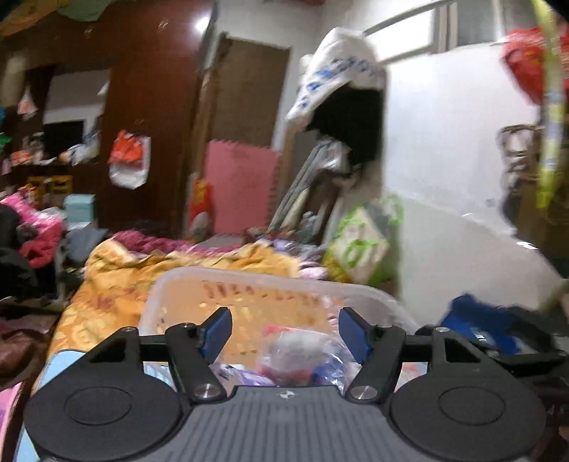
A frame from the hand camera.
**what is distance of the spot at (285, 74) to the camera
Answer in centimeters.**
The spot at (285, 74) sits about 230.2 cm away.

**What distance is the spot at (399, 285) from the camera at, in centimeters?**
I'd say 101.3 cm.

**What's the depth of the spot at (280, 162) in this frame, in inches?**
It's about 103.8 in away.

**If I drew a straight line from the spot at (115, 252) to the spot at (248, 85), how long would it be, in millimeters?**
It comes to 2168 mm.

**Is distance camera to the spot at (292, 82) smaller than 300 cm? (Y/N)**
Y

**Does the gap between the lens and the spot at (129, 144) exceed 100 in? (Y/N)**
N

